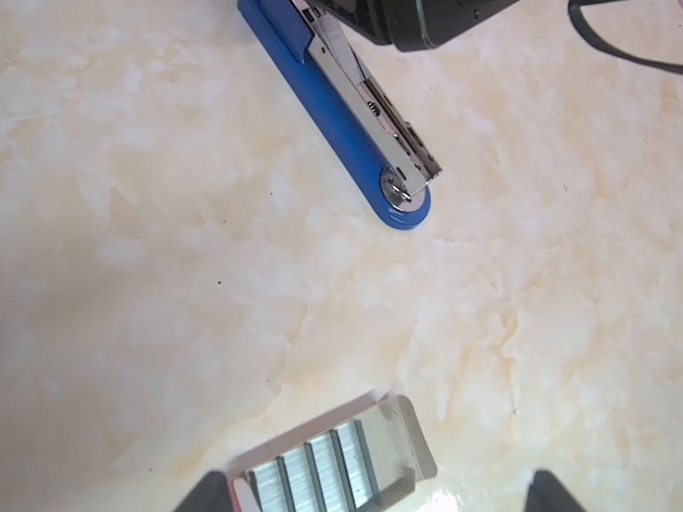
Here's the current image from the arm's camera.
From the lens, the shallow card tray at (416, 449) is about 22.3 centimeters away.
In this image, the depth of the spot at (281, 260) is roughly 23.3 centimeters.
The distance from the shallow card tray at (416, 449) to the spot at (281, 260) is 10.4 centimeters.
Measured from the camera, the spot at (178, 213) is 22.1 centimeters away.
